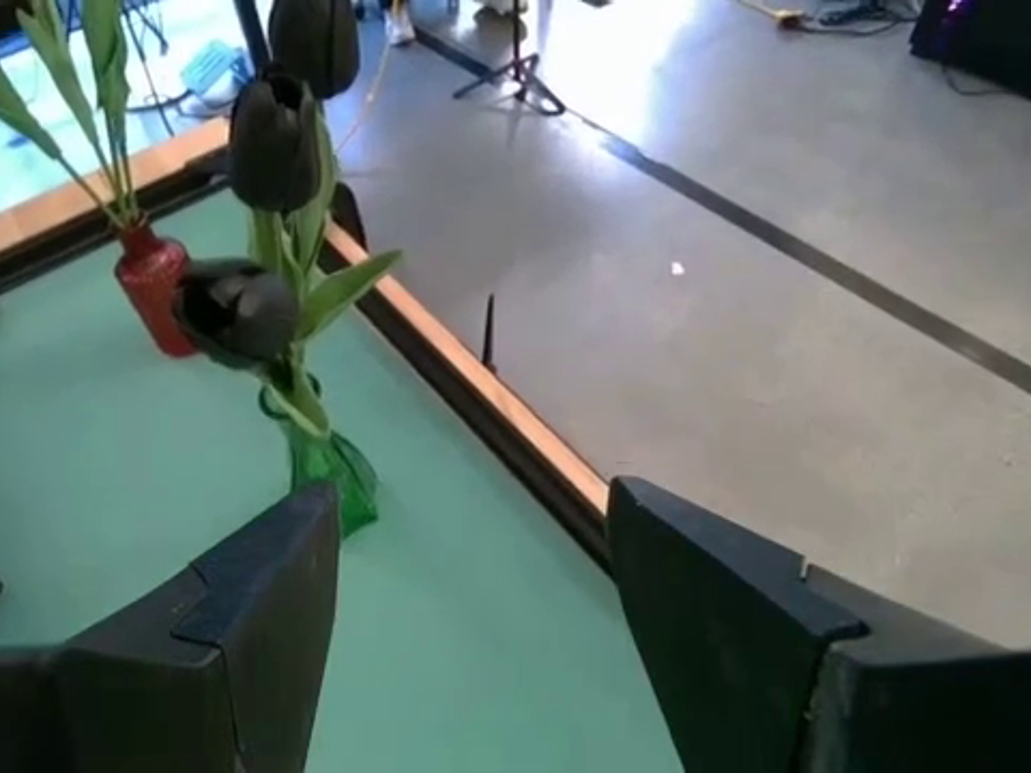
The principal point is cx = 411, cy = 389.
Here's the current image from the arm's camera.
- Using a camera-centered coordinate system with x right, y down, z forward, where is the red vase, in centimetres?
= (-21.6, -9.2, 54.4)
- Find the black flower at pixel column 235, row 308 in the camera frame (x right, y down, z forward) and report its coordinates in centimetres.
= (-5.2, -2.1, 19.1)
